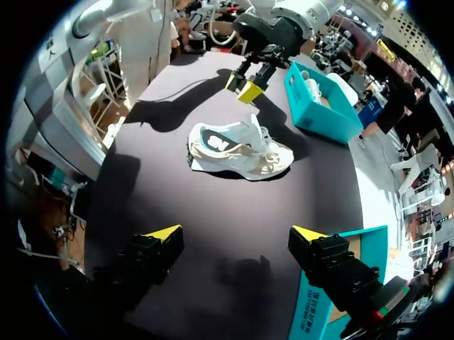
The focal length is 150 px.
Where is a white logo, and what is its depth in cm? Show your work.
Pixel: (215, 142)
Edges: (209, 139), (226, 147)
Size in the image = √((226 - 209)² + (147 - 139)²) = 19 px
Physical size ≈ 4.6 cm
Depth = focal length · physical size / size in the image = 150 · 4.6 / 19 = 36.3 cm
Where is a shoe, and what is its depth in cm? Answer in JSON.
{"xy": [242, 148], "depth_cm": 31.8}
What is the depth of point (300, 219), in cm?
38.8
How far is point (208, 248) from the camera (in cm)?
31.8
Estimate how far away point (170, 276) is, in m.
0.27
